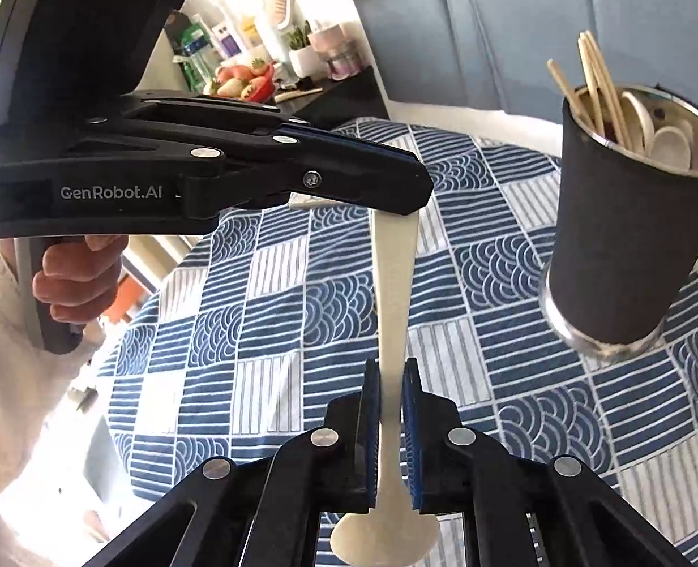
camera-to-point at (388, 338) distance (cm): 11.0
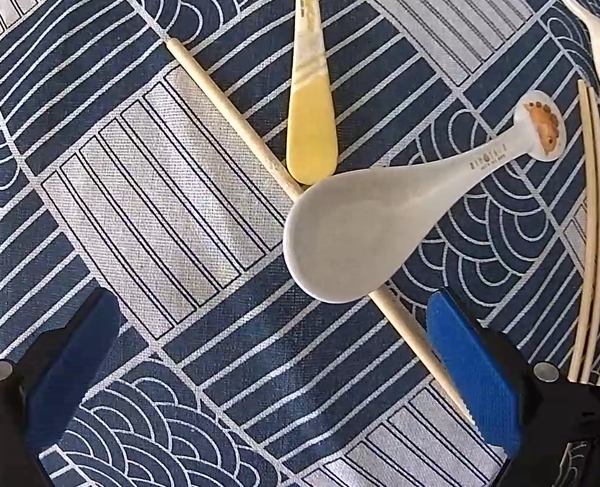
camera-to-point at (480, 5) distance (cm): 13.3
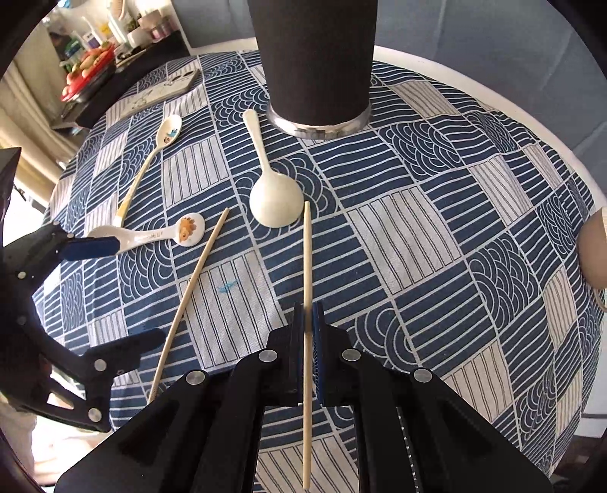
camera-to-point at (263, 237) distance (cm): 17.8
